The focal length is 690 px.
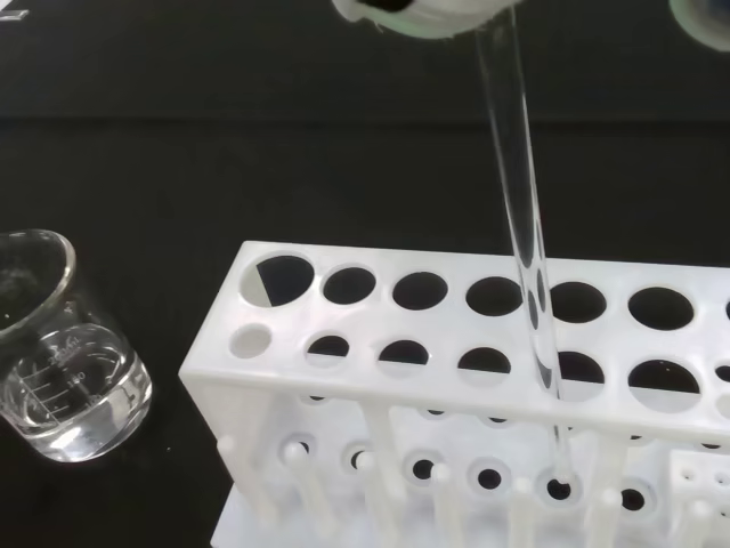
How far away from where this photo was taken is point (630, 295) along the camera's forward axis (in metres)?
0.246

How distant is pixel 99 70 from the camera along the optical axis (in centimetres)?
61.9

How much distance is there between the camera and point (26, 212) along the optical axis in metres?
0.488

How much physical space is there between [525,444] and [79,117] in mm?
449

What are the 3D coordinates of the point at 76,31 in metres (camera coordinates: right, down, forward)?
(-0.283, -0.237, 0.683)

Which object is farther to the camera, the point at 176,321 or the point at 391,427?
the point at 176,321

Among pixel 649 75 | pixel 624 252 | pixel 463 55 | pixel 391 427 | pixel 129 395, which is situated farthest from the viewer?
pixel 463 55

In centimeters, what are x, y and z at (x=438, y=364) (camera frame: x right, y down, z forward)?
(2.4, 3.1, 23.9)

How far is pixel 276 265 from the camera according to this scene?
0.299 metres

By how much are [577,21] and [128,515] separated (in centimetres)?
47.9

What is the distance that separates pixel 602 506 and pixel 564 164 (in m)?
0.260

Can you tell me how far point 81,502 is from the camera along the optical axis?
12.77 inches

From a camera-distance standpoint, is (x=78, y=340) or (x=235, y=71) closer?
(x=78, y=340)

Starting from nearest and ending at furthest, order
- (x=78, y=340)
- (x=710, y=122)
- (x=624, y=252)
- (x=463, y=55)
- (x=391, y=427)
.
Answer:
(x=391, y=427)
(x=78, y=340)
(x=624, y=252)
(x=710, y=122)
(x=463, y=55)

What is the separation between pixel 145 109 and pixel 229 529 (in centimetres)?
37.7

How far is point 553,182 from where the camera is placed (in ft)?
1.414

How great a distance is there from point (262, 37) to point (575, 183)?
32.9 cm

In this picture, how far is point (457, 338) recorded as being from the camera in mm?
245

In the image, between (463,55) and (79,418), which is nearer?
(79,418)

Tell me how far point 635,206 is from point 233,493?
0.272 meters

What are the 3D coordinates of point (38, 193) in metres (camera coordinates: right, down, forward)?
(-0.236, -0.058, 0.503)

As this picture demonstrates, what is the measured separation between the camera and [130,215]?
0.469 m

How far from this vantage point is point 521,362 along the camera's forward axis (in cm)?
23.4
